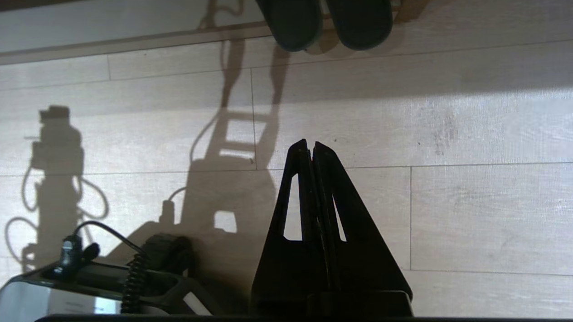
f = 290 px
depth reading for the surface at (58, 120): 66cm
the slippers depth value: 41cm
